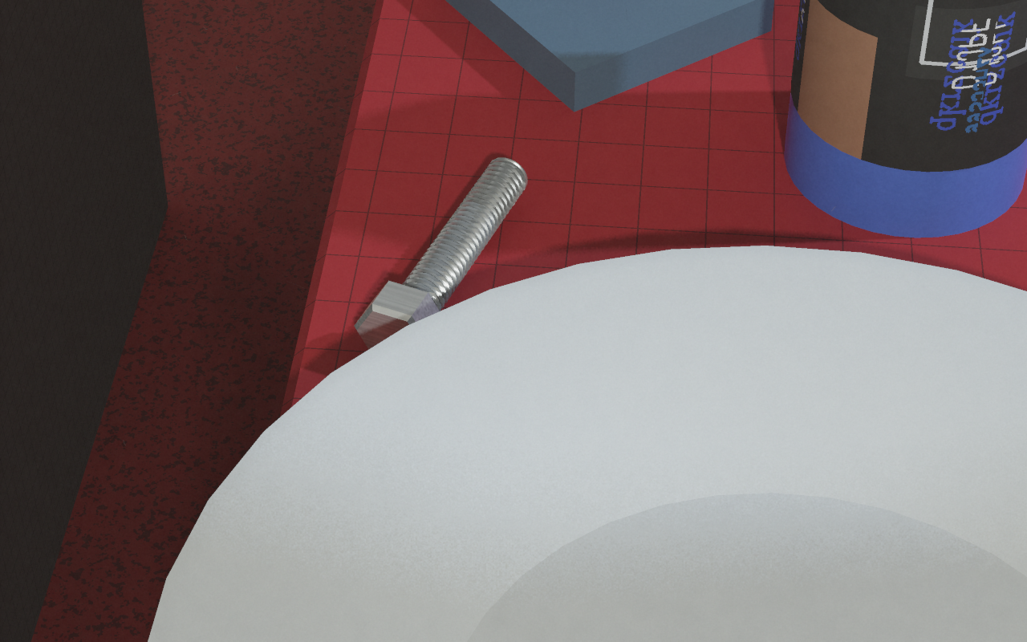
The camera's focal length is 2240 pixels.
depth to the bolt located at (446, 255) ... 38.0 centimeters
sensor-to-pixel (472, 83) distance ... 43.2 centimeters
pixel (990, 421) distance from viewpoint ... 34.7 centimeters
depth reading for pixel (519, 467) ... 34.3 centimeters
